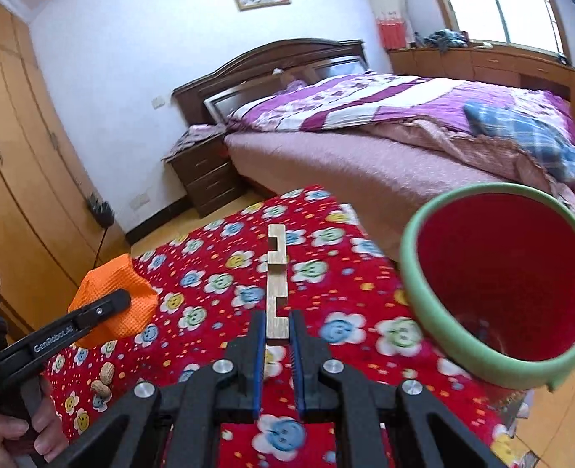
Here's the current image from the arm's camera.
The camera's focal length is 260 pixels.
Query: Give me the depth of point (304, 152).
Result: 99.1 cm.
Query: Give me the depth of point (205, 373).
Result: 6.7 cm.
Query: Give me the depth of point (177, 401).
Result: 5.8 cm.
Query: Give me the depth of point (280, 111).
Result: 155.1 cm.
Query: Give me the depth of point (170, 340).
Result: 25.4 cm.
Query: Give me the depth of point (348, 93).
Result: 161.9 cm.
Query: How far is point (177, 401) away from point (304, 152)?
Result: Estimated: 100.9 cm.
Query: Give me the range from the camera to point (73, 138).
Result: It's about 139.6 cm away.
